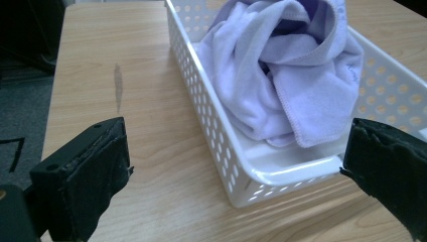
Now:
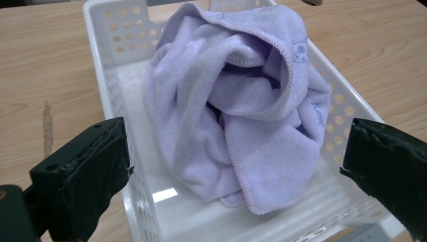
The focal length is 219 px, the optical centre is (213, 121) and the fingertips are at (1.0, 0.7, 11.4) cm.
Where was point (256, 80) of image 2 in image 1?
[303, 35]
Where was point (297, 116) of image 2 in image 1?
[335, 71]
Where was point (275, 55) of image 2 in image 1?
[320, 13]
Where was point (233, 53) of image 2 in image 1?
[288, 7]
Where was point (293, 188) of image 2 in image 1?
[335, 123]
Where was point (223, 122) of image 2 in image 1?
[271, 76]
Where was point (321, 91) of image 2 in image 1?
[355, 53]
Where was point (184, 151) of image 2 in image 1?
[243, 88]
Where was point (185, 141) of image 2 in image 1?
[244, 79]
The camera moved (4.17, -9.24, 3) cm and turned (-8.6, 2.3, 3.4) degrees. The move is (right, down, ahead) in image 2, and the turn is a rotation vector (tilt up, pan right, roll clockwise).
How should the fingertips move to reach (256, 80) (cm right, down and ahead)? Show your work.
Match in image 1: (303, 35)
Lens distortion: small
Without the rotation = (303, 35) rotated by (8.6, -2.3, -3.4) degrees = (293, -9)
Disparity in y = -9 − 80 = -89 px
Pixels from centre = -9 − 121 = -130 px
Depth = (focal length × move down − pixels from centre × move ahead) ÷ disparity = (219 × (-9.24) − (-130) × 3) ÷ (-89) = (-2023.56 − (-390)) ÷ (-89) = -1633.56 ÷ (-89) = 18.4 cm
Right of the camera = (x − centre x) × depth ÷ focal length = (256 − 213) × 18.4 ÷ 219 = 3.6 cm
Down from the camera = (y − centre y) × depth ÷ focal length = (80 − 121) × 18.4 ÷ 219 = -3.4 cm
From the fingertips = (right, down, depth) − fingertips = (3.6, -3.4, 18.4) − (1.0, 0.7, 11.4) = (2.6, -4.1, 7.0) cm
Would the fingertips close on that exact spot? no
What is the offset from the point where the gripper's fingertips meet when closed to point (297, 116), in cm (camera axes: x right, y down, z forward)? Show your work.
Match in image 1: (335, 71)
Lens distortion: small
Without the rotation = (335, 71) rotated by (8.6, -2.3, -3.4) degrees = (325, 29)
Disparity in y = 29 − 116 = -87 px
Pixels from centre = 29 − 121 = -92 px
Depth = (focal length × move down − pixels from centre × move ahead) ÷ disparity = (219 × (-9.24) − (-92) × 3) ÷ (-87) = (-2023.56 − (-276)) ÷ (-87) = -1747.56 ÷ (-87) = 20.1 cm
Right of the camera = (x − centre x) × depth ÷ focal length = (297 − 213) × 20.1 ÷ 219 = 7.7 cm
Down from the camera = (y − centre y) × depth ÷ focal length = (116 − 121) × 20.1 ÷ 219 = -0.5 cm
From the fingertips = (right, down, depth) − fingertips = (7.7, -0.5, 20.1) − (1.0, 0.7, 11.4) = (6.7, -1.2, 8.7) cm
Would the fingertips close on that exact spot? no
